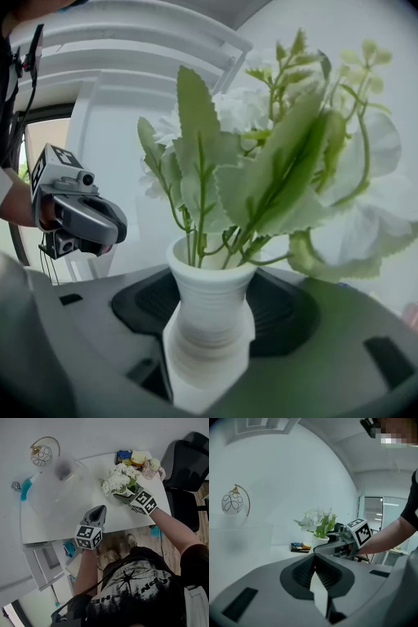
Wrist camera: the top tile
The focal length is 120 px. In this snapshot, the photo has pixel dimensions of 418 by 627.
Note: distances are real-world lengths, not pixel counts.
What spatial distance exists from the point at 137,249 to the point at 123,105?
94.7cm

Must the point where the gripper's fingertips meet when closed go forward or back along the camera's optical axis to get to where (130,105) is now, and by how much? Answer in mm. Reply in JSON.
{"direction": "forward", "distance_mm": 520}

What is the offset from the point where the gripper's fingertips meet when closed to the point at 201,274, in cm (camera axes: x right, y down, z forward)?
(0.0, -1.5, -4.3)

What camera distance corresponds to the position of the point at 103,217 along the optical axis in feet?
0.362

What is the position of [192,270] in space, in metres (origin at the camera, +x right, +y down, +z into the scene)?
(-0.010, 0.036, 0.067)

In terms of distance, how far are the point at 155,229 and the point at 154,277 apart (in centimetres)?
41.9

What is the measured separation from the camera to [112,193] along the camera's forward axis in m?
0.691

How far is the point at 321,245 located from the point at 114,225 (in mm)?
520

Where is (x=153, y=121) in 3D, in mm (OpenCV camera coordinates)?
(-404, -626, 729)

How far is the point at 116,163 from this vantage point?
675 mm

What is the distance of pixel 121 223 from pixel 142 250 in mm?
416

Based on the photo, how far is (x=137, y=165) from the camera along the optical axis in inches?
29.19

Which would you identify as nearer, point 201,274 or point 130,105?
point 201,274

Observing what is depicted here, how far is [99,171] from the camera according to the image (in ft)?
2.058

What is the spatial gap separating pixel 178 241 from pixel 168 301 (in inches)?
1.72

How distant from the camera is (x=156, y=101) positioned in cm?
70.4

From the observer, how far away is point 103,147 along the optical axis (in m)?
0.613

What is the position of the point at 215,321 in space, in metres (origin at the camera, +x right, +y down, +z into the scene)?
(0.005, 0.085, 0.075)

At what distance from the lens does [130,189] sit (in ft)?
2.452

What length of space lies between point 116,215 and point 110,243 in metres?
0.037

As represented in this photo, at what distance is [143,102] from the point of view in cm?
66.3
